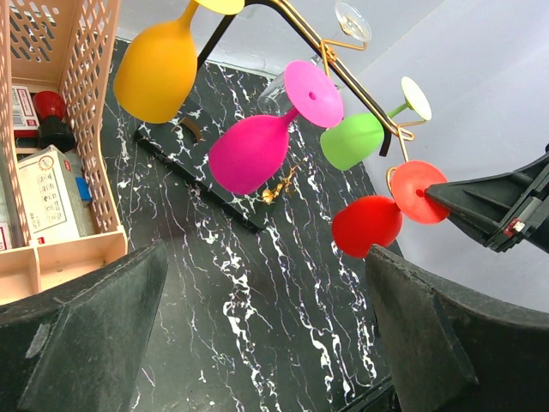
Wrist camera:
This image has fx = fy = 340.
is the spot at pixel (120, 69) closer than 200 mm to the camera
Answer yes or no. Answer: No
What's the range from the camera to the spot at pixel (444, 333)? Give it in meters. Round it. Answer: 0.08 m
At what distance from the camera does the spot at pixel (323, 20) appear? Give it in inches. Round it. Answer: 30 in
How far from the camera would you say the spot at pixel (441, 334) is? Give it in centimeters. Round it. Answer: 8 cm
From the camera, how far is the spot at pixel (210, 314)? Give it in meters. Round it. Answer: 0.48 m
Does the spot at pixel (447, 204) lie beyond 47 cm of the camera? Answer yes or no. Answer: No
